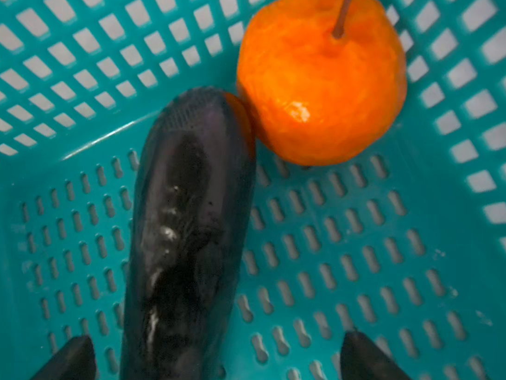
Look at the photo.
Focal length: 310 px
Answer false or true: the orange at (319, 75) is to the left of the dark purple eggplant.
False.

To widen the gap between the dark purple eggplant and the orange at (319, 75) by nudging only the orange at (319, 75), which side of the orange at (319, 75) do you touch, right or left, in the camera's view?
Left.

